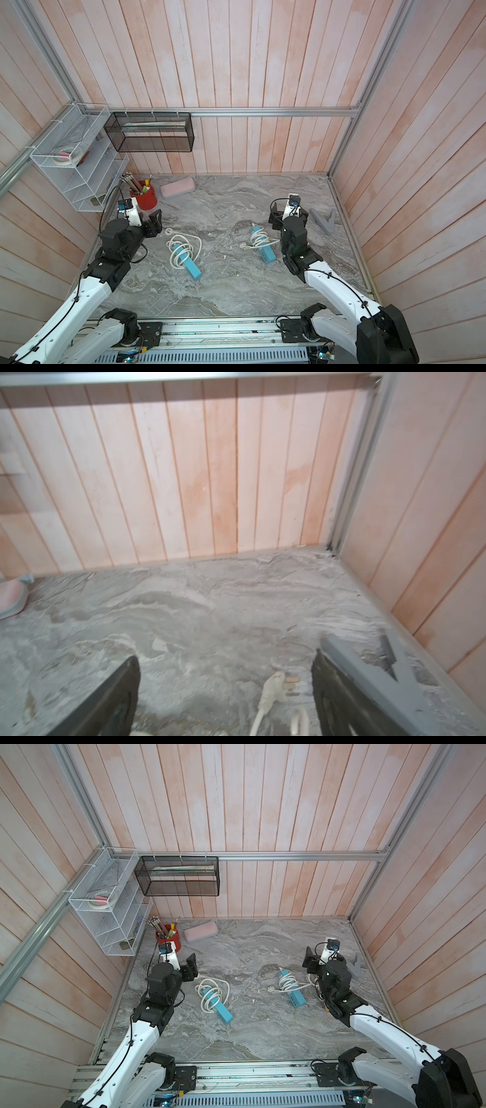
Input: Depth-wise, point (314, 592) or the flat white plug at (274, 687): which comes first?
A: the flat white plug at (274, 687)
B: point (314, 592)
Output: A
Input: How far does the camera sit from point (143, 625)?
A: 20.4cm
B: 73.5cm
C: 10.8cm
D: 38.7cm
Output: D
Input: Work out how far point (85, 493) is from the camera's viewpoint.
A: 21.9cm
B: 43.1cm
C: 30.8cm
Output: B
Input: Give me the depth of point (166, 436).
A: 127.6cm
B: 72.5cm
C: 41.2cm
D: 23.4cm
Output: C
